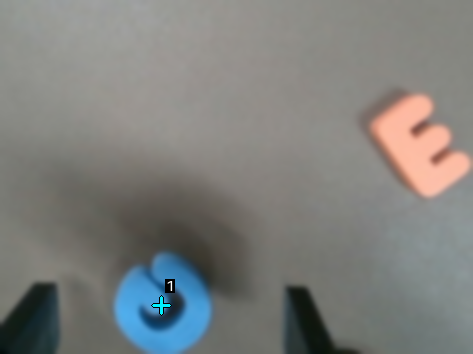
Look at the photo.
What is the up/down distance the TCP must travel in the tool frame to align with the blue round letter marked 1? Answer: Up: 0.4 cm
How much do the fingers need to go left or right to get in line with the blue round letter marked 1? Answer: Left: 0.3 cm
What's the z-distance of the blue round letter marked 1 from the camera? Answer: Around 16.4 cm
